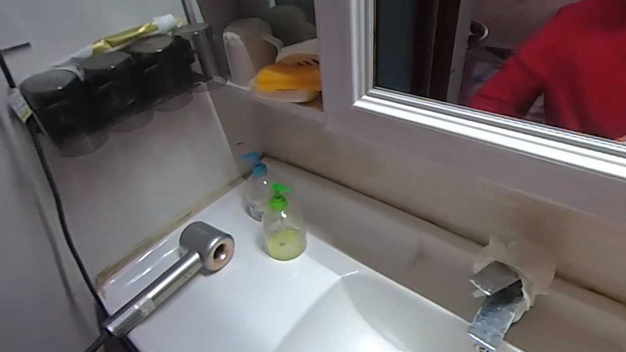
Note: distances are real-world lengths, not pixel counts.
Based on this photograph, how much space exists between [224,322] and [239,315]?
0.03 meters

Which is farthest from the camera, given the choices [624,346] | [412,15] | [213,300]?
[412,15]

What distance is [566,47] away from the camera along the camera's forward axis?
65.9 cm

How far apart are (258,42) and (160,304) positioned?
495mm

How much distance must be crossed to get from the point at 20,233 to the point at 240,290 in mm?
393

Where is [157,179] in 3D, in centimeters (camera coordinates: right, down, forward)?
(-32.0, 0.7, 72.5)

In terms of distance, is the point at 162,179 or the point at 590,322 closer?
the point at 590,322

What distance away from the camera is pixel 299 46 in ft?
1.99

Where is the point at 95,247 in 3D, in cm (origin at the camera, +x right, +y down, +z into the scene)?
(-42.1, 13.7, 68.0)

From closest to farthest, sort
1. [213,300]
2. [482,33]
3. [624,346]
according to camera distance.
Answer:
[624,346], [213,300], [482,33]

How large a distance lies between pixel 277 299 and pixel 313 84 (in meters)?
0.45

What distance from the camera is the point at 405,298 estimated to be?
69.3 centimetres

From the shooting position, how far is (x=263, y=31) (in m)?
0.60

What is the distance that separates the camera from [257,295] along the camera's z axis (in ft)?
2.40

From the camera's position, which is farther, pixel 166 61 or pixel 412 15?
pixel 412 15

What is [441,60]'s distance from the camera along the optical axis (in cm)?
178.3

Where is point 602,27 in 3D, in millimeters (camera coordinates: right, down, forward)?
(512, -263, 623)

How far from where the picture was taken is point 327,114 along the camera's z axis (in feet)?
1.73

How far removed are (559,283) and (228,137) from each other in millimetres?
687

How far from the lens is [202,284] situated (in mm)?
692

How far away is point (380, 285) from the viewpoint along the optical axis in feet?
2.28

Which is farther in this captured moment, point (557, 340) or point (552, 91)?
point (552, 91)

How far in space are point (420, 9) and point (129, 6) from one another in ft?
3.93
